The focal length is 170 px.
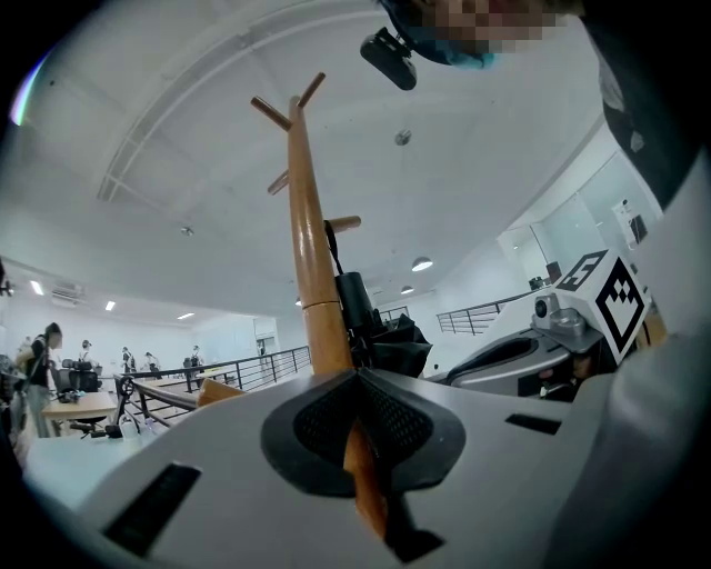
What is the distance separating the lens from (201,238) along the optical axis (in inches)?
97.56

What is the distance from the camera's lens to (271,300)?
16.770 feet

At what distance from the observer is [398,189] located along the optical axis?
2.705 metres

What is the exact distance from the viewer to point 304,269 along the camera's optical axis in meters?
0.140

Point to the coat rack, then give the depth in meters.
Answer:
[307, 221], 0.151 meters

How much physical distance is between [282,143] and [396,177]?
180.1cm

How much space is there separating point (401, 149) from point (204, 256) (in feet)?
13.482

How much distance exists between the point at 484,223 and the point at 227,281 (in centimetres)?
644.6

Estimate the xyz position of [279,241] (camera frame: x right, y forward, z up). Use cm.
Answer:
(-161.7, 335.7, 94.6)

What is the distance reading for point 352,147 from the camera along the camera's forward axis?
77.41 inches

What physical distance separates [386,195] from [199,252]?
3845mm

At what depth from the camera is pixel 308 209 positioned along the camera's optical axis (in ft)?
0.506

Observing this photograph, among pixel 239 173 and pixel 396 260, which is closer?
pixel 239 173

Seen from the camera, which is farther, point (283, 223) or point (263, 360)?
point (263, 360)

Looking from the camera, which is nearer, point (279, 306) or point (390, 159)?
point (390, 159)

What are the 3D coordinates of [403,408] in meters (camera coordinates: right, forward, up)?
(0.021, 0.062, -0.053)

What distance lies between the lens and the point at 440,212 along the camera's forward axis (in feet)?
10.498

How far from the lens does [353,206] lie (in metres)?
3.015
